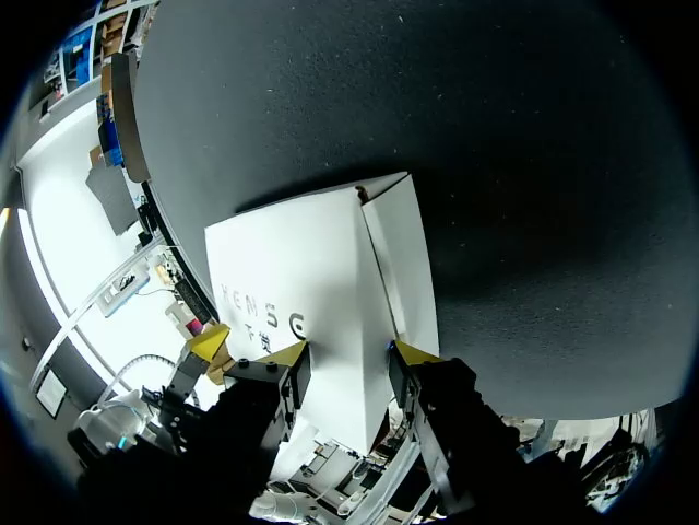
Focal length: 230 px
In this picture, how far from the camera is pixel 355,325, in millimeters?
91 millimeters

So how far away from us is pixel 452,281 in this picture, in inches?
4.7 inches

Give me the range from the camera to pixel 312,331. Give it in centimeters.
11.0 centimeters

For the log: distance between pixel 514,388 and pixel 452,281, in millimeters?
122 millimeters

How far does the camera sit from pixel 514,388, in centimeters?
13.3 centimeters

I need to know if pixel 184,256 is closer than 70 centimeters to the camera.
no

